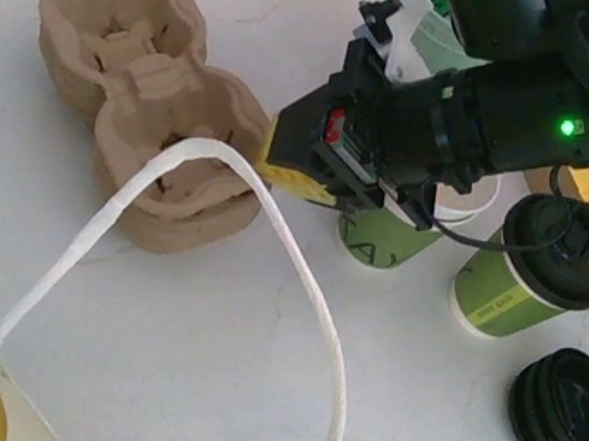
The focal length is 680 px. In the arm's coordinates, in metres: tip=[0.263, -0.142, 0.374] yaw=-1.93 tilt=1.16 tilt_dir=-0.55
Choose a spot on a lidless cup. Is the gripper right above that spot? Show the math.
Lidless cup: pixel (379, 238)
Where the gripper would land: below the picture
Error right in the picture ≈ 0.159 m
Error up in the picture ≈ 0.224 m
Picture right, in the arm's axes = (cos(yaw), sin(yaw)) = (cos(-1.93), sin(-1.93)) = (-0.352, -0.936)
Picture up, in the arm's axes = (-sin(yaw), cos(yaw)) = (0.936, -0.352)
Move = error right * picture right + error up * picture up = 0.159 * (-0.352, -0.936) + 0.224 * (0.936, -0.352) = (0.154, -0.228) m
Target = tip + move = (0.263, -0.142) + (0.154, -0.228) = (0.417, -0.370) m
Distance to move = sqrt(0.154^2 + (-0.228)^2) = 0.275 m
Lined up (within 0.02 m)? 0.275 >= 0.02, so no
